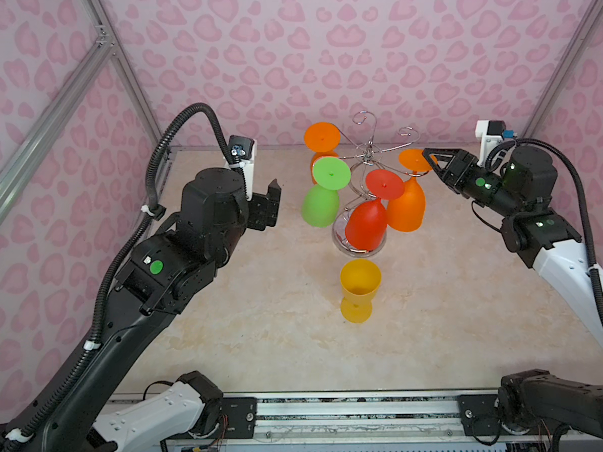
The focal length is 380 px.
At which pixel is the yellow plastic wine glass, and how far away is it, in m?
(361, 278), 0.820 m
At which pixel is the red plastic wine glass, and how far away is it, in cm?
(366, 221), 76.5 cm
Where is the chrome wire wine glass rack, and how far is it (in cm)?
(368, 158), 77.4 cm
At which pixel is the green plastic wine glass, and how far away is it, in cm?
(320, 202), 79.4 cm
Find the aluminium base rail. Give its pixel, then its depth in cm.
(243, 426), 73.8 cm
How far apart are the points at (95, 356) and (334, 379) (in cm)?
54.1
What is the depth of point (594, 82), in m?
0.952
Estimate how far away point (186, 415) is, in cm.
60.5
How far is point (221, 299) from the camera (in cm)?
91.2
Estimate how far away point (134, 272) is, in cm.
42.2
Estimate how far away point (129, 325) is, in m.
0.398
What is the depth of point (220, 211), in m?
0.445
